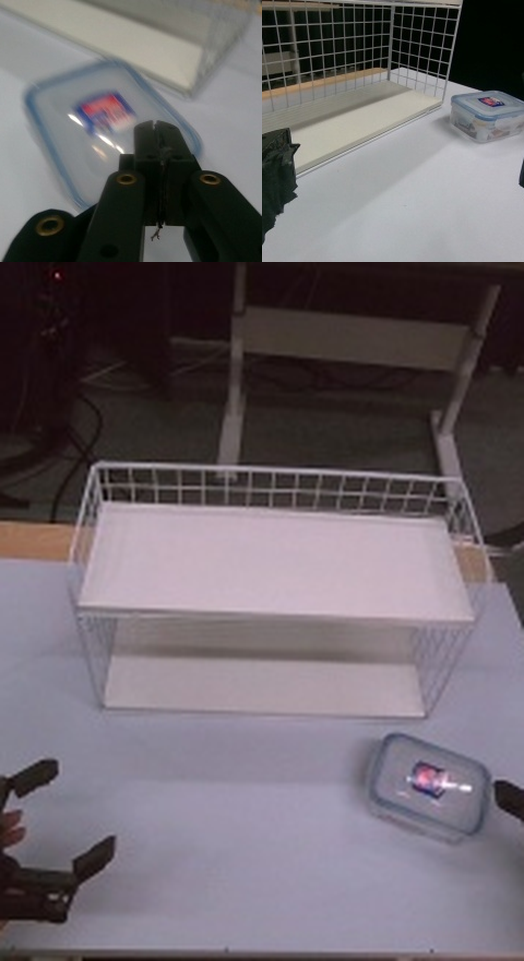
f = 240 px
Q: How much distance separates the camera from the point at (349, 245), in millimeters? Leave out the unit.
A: 208
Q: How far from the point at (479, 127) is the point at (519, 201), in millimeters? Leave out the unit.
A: 125
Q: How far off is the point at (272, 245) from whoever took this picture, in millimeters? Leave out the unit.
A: 199
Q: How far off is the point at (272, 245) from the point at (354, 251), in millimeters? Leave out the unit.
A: 71
